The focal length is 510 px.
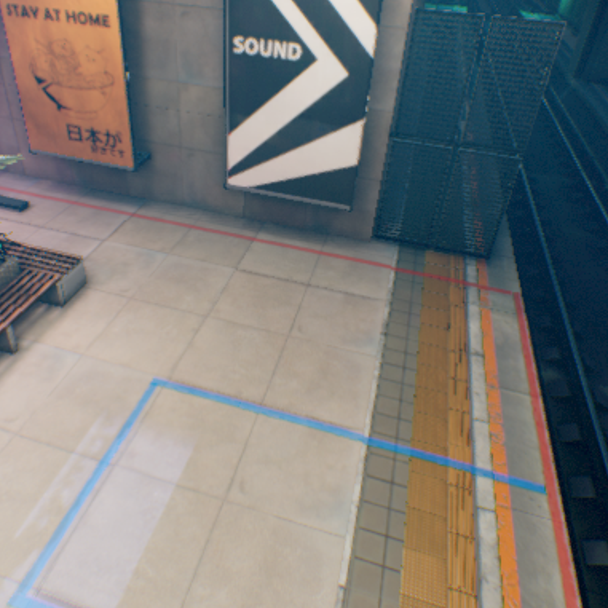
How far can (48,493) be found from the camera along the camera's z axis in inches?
256

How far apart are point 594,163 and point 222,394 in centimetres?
1732

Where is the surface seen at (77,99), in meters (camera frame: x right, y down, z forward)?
(-4.76, -4.29, 9.92)

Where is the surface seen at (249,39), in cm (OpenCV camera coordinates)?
(-97, -471, 839)

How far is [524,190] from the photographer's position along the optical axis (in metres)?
16.5

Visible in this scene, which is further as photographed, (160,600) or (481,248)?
(481,248)

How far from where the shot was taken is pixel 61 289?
879 cm

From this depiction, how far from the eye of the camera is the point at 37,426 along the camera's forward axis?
7.17m

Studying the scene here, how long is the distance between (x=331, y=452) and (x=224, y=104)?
641cm

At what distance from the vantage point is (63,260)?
9.03m

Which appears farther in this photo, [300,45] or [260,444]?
[300,45]

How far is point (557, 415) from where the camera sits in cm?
985

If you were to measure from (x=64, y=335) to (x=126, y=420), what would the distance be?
2142 millimetres

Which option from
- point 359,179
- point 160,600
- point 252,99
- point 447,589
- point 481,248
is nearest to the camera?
point 160,600

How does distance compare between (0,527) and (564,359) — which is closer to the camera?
(0,527)

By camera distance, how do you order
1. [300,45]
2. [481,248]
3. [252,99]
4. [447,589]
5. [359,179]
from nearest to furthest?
[447,589]
[300,45]
[252,99]
[359,179]
[481,248]

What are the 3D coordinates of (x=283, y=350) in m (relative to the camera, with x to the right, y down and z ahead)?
(-0.37, 0.69, 8.68)

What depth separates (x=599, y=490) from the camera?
8.57 metres

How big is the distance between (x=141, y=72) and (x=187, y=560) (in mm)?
8976

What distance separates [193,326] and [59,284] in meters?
2.44

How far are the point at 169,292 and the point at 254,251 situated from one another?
6.99 feet

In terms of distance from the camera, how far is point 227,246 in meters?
10.8

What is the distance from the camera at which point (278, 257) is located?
35.0ft
